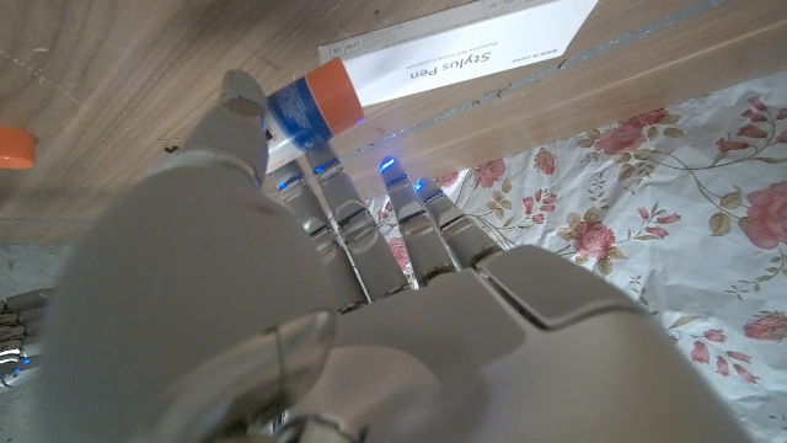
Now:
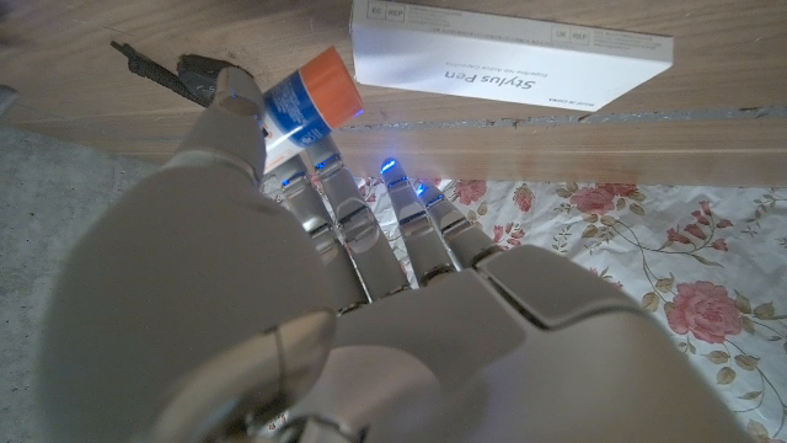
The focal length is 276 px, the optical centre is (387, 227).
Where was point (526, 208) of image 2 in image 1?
[551, 170]
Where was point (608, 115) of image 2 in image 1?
[584, 52]
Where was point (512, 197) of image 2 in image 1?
[533, 165]
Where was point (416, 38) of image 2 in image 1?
[374, 58]
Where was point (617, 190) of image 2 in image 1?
[644, 120]
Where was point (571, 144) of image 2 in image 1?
[566, 93]
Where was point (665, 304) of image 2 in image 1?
[740, 221]
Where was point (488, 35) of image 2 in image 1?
[430, 32]
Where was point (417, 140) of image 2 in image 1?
[419, 142]
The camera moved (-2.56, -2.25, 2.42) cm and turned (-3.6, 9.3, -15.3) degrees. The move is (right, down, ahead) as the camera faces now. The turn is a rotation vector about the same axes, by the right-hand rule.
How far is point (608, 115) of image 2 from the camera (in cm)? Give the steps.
Same point in image 1: (584, 52)
Lens distortion: small, but non-square pixels can throw off triangulation
Depth ≈ 24.9 cm
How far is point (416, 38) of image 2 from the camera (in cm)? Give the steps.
Same point in image 1: (374, 58)
Lens distortion: small, but non-square pixels can throw off triangulation
Depth ≈ 16.1 cm
